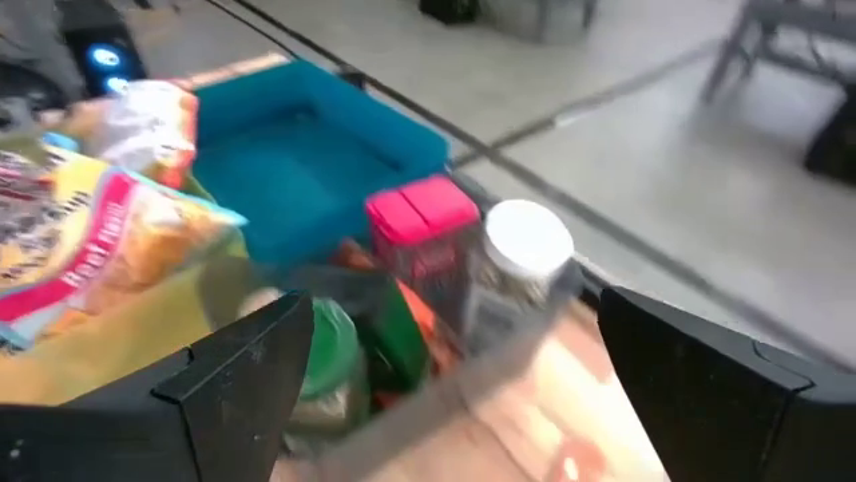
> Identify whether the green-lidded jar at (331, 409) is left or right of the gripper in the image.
Left.
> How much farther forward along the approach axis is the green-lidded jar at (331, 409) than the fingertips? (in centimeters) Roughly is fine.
5cm.
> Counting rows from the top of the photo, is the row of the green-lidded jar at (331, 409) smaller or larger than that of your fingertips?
Larger.
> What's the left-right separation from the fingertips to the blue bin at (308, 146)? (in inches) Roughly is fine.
6in to the left.
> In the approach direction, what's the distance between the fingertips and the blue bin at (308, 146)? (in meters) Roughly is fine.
0.40m.
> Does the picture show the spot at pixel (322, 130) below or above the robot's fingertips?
Above.
